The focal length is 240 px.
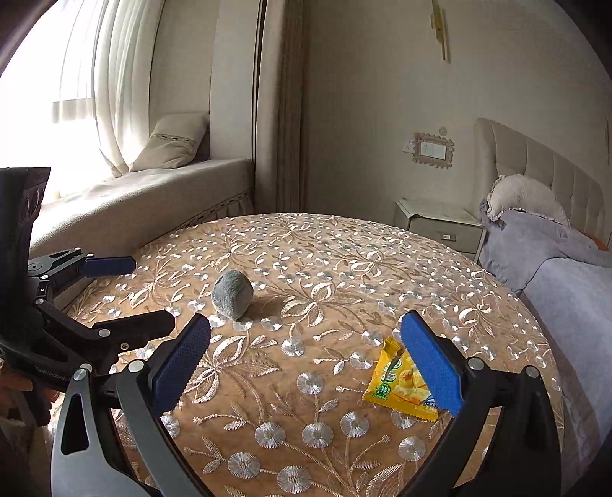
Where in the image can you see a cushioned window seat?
(153, 184)

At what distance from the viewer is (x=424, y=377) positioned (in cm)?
7.9

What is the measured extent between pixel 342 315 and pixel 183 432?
0.22 meters

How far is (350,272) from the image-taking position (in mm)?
366

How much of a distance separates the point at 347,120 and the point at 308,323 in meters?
1.28

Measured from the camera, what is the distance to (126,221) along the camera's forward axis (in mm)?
388

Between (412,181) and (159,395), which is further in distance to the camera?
(412,181)

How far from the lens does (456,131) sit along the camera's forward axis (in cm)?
107.2

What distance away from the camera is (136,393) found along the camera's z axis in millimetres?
49

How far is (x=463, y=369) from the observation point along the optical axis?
6.2 centimetres

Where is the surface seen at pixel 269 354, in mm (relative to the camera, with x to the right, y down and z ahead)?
(-36, 103, 220)

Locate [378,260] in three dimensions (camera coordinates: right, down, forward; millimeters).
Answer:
(131, 16, 407)

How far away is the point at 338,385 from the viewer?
188mm

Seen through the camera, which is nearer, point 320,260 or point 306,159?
point 320,260

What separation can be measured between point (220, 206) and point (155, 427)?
796 mm

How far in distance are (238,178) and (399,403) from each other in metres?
0.90

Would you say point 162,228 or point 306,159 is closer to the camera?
point 162,228

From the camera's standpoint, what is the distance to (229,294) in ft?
0.79
